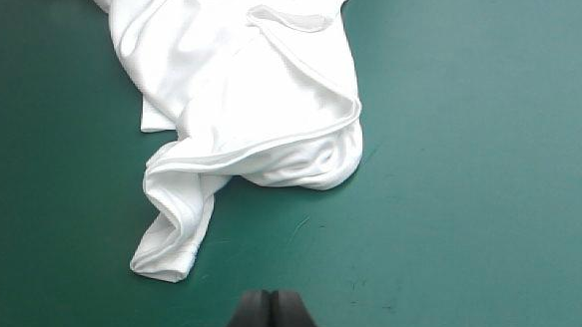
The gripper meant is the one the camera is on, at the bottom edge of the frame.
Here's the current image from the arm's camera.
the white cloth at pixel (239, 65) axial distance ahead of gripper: 360 mm
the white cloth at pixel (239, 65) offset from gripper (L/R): 23 mm left
